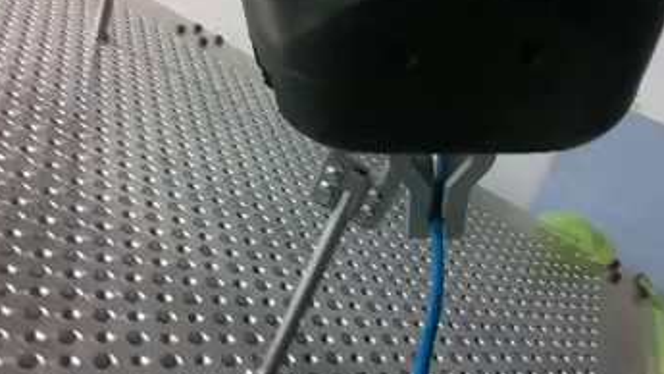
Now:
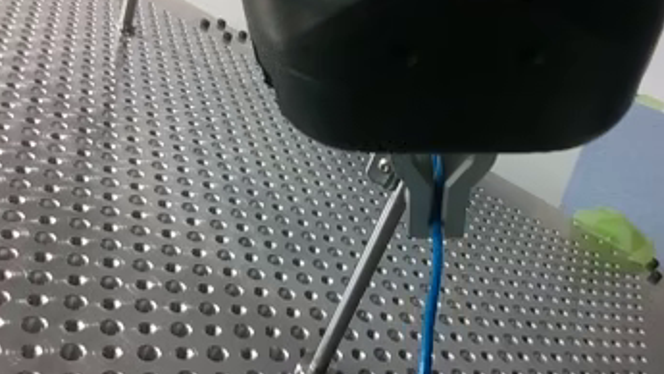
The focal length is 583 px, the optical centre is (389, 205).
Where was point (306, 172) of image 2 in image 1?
[273, 179]
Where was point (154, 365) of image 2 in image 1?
[109, 372]
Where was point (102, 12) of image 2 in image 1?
[77, 19]
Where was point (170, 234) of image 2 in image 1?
[132, 244]
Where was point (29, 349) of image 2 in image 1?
out of view
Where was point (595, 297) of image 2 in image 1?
[551, 298]
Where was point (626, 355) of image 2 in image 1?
[575, 354]
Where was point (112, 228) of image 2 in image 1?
[75, 239]
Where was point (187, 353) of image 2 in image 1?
[141, 360]
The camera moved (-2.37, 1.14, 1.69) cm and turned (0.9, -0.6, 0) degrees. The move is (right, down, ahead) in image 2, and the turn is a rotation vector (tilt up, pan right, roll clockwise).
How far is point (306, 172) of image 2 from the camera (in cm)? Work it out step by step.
Match in image 1: (273, 179)
Lens distortion: small
Corrected for the turn = (273, 179) rotated by (-0.9, 0.6, 0) degrees = (279, 188)
Parallax in x = 279 - 306 = -27 px
Pixels from centre = 279 - 389 = -110 px
Depth = (focal length * move right - pixels from centre * move ahead) / parallax = (583 * (-2.37) - (-110) * 1.69) / (-27) = (-1381.71 - (-185.9)) / (-27) = -1195.81 / (-27) = 44.3 cm
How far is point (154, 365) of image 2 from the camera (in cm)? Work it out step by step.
Match in image 1: (109, 372)
Lens distortion: small
Corrected for the turn = (109, 372) rotated by (-0.9, 0.6, 0) degrees = (115, 381)
Parallax in x = 115 - 154 = -39 px
Pixels from centre = 115 - 389 = -274 px
Depth = (focal length * move right - pixels from centre * move ahead) / parallax = (583 * (-2.37) - (-274) * 1.69) / (-39) = (-1381.71 - (-463.06)) / (-39) = -918.65 / (-39) = 23.6 cm
